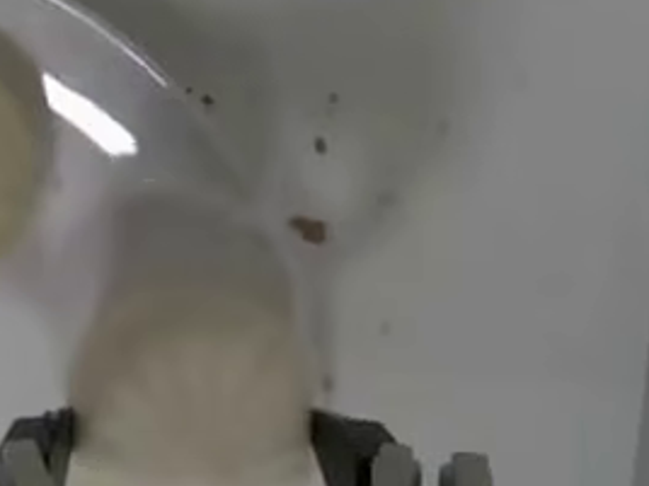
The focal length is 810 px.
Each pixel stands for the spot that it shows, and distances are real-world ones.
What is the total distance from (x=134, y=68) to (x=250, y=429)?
4.38 inches

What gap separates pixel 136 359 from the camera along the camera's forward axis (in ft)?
0.723

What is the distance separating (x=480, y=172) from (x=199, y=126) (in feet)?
0.383

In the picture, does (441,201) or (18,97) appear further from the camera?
(441,201)

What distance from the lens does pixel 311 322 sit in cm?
29.0

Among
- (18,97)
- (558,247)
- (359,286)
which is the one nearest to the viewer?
(18,97)

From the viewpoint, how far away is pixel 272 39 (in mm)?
280

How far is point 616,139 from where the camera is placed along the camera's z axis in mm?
334

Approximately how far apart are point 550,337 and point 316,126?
0.123 metres

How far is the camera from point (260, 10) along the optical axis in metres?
0.278

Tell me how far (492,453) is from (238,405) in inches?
5.22

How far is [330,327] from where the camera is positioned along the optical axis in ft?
0.962

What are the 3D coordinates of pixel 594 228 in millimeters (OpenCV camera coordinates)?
(100, -5, 332)

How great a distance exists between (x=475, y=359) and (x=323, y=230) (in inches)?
3.06

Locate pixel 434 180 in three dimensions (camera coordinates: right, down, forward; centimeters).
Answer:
(3.8, -2.3, 30.6)

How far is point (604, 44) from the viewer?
33.0 centimetres

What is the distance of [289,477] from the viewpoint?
233mm

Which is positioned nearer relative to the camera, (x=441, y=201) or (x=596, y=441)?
(x=441, y=201)

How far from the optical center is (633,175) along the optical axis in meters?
0.338

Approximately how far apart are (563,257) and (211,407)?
16.3 centimetres

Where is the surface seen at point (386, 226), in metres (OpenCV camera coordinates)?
(0.021, -0.006, 0.300)

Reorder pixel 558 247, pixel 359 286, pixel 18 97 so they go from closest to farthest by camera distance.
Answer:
pixel 18 97, pixel 359 286, pixel 558 247

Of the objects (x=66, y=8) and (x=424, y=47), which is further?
(x=424, y=47)
